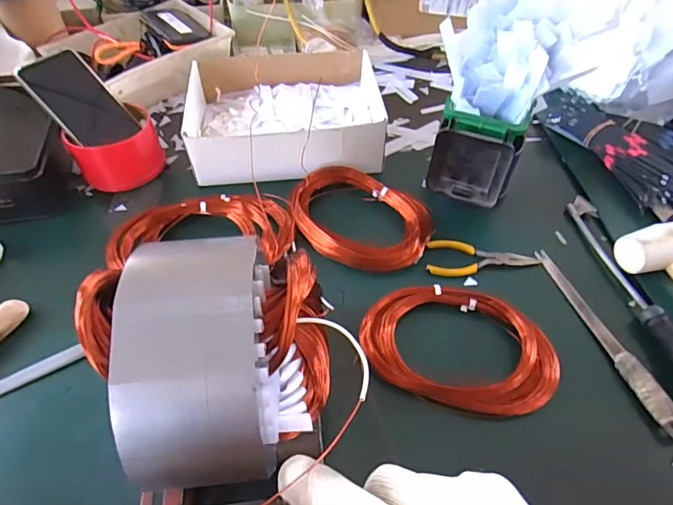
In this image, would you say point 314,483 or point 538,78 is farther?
point 538,78

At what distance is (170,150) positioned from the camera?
642 mm

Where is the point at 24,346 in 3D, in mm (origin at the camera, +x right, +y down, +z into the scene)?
(-308, 93, 450)

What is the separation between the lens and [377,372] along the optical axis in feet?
1.384

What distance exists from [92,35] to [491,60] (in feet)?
2.047

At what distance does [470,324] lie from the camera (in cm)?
47.0

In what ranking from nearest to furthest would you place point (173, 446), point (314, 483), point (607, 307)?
1. point (314, 483)
2. point (173, 446)
3. point (607, 307)

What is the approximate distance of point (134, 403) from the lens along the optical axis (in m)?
0.226

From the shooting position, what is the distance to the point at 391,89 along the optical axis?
73.6 cm

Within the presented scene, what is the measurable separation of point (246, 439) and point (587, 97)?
65.2cm

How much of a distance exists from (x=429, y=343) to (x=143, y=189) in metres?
0.404

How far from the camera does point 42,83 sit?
1.856 feet

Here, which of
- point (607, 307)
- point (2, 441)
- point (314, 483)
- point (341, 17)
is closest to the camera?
point (314, 483)

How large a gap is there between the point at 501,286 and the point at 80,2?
35.46 inches

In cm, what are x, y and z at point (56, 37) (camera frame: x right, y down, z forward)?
(-44.7, -34.3, 72.6)

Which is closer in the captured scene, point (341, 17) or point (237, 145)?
point (237, 145)

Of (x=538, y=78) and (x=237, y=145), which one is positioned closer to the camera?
(x=538, y=78)

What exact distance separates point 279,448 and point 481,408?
0.184 m

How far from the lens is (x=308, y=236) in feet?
1.717

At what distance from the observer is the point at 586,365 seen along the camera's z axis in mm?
427

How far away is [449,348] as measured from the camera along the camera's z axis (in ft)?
1.586

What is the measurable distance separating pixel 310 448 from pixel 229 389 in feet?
0.443

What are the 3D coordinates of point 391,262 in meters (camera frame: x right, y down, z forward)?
(0.061, 0.012, 0.506)
